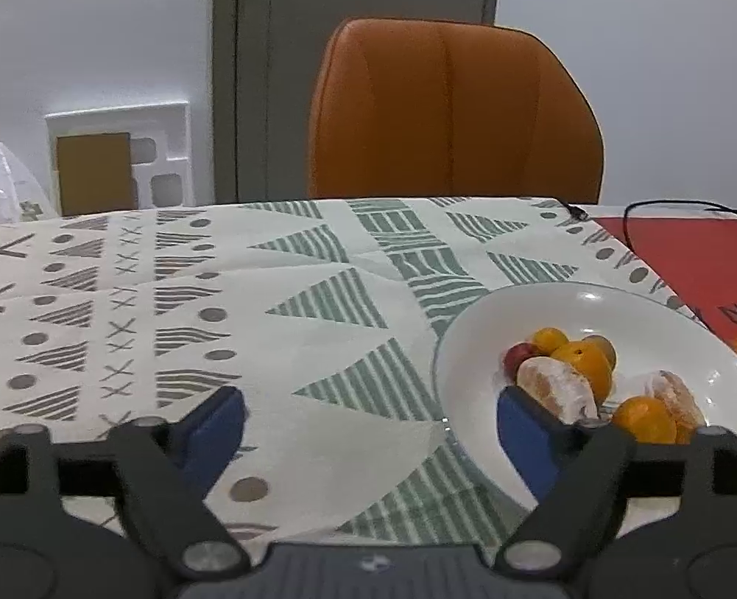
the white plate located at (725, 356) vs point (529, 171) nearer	white plate located at (725, 356)
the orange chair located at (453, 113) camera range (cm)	78.2
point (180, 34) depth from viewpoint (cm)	139.4
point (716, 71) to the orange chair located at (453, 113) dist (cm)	55.6
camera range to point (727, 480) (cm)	8.0
